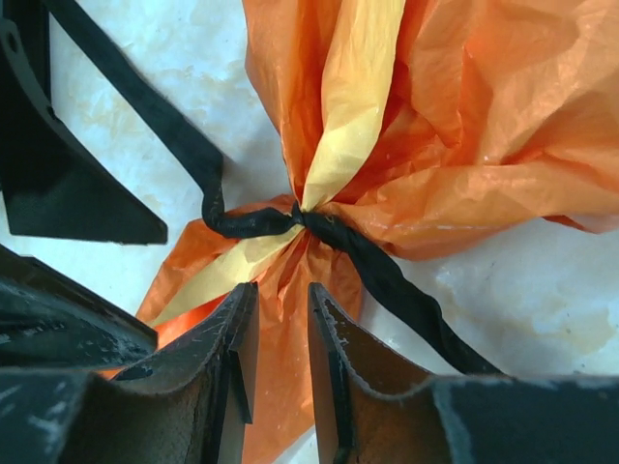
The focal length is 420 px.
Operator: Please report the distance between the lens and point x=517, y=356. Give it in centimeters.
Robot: Approximately 18.0 cm
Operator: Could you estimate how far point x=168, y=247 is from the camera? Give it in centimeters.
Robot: Approximately 27.8 cm
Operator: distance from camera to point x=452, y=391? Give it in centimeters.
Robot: Approximately 3.3 cm
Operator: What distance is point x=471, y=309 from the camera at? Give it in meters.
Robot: Approximately 0.190 m
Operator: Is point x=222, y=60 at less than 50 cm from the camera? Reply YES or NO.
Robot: YES
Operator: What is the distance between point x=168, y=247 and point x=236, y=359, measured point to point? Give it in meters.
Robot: Approximately 0.198 m
